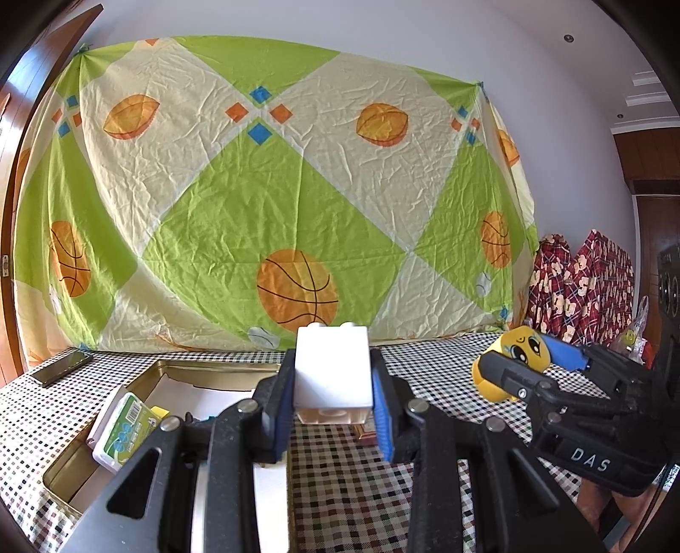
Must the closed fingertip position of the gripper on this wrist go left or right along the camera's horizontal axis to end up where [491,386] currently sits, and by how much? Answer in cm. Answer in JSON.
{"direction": "right", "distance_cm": 9.8}

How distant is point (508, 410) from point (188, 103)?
0.773 meters

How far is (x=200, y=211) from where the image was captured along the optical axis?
1.343 ft

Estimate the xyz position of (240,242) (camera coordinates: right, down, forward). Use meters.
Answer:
(-0.164, -0.087, 0.439)

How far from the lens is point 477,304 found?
23.99 inches

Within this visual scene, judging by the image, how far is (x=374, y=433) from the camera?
24.6 cm

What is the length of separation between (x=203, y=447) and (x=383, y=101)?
0.669 meters

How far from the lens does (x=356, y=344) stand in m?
0.108

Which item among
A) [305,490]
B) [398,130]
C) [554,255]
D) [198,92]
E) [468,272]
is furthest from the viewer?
[554,255]

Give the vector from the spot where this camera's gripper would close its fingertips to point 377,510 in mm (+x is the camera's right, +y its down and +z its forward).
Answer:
(37, 145, 24)

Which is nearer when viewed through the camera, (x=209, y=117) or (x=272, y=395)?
(x=272, y=395)

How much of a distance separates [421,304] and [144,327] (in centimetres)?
59.7

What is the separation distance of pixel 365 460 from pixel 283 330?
309mm

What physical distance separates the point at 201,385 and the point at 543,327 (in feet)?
3.035

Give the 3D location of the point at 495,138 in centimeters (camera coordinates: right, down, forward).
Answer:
(51.7, -48.4, 59.6)

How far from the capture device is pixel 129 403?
16.4 cm

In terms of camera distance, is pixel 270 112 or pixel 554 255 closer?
pixel 270 112

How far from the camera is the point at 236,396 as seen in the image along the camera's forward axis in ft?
1.063

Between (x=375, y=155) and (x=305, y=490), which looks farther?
(x=375, y=155)

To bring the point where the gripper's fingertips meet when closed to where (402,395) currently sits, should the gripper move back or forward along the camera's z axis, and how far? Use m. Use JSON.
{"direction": "back", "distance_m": 0.048}

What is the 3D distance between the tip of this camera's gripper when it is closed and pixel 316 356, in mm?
27

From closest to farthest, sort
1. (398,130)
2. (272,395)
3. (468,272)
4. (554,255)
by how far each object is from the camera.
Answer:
(272,395)
(398,130)
(468,272)
(554,255)

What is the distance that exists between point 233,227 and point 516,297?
0.800 metres

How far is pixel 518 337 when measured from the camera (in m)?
0.141

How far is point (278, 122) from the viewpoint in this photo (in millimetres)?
427

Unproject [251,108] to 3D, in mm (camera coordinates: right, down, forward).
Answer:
(-161, -364, 406)

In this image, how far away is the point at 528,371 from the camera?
103 millimetres
